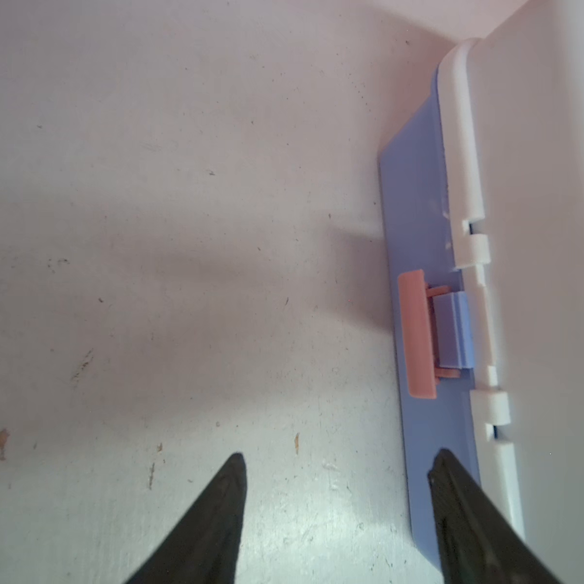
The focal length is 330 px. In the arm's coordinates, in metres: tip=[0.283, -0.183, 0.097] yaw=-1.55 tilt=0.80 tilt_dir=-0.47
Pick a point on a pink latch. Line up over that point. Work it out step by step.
Pink latch: pixel (418, 334)
Going straight down, the gripper lands at: (263, 426)
Gap right in the image ≈ 0.048 m
Gap up in the image ≈ 0.040 m
Image right, in the arm's axes = (cos(yaw), sin(yaw)) = (cos(-1.55), sin(-1.55)) = (0.021, -1.000)
Image up, in the arm's axes = (-sin(yaw), cos(yaw)) = (1.000, 0.021)
Move = gap right · image right + gap up · image up = 0.048 · (0.021, -1.000) + 0.040 · (1.000, 0.021) = (0.041, -0.047) m
New position = tip + move = (0.283, -0.183) + (0.041, -0.047) = (0.324, -0.230) m
Length of the move = √(0.041² + (-0.047)²) = 0.062 m
Lined up before moving (within 0.02 m)? 0.062 ≥ 0.02, so no
